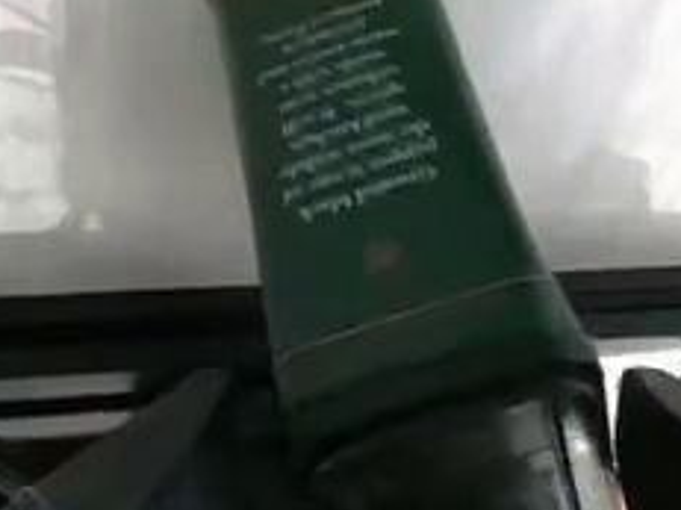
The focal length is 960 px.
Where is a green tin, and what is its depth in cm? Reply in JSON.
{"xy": [378, 175], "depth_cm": 10.2}
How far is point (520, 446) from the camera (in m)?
0.09
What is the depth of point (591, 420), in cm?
9.2
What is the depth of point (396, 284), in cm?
9.5
